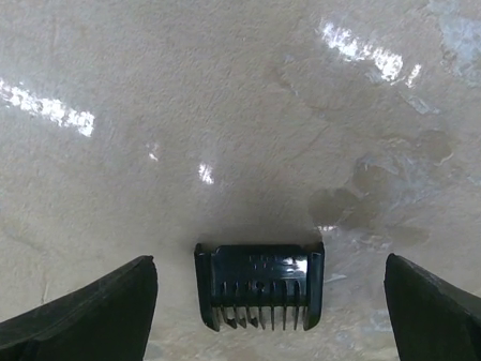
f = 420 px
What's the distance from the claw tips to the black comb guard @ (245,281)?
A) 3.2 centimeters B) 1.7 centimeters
B)
